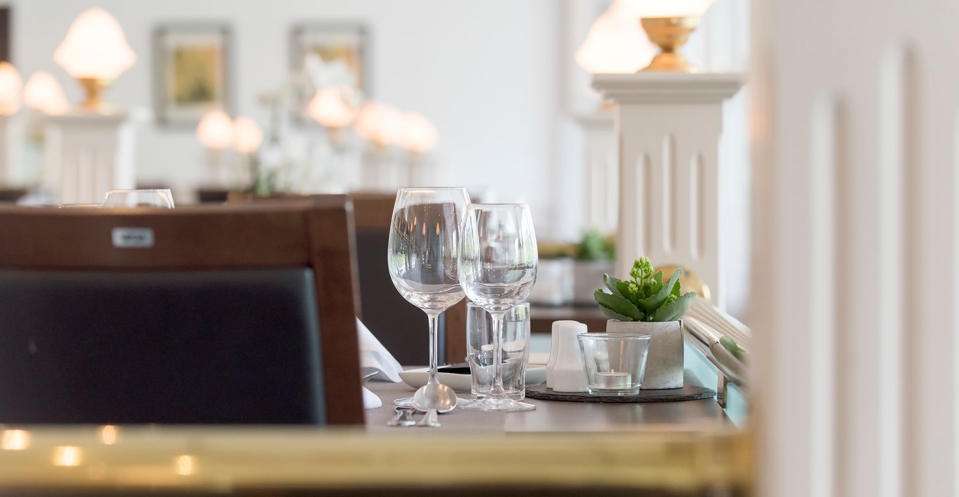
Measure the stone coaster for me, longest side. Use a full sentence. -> At its longest, the stone coaster measures roughly 0.2 m.
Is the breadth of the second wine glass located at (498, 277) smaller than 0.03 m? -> No.
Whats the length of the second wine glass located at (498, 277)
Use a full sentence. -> Measured end to end, the second wine glass located at (498, 277) is approximately 0.2 m.
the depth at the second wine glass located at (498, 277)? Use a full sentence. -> From the lens, the second wine glass located at (498, 277) is about 1.6 m away.
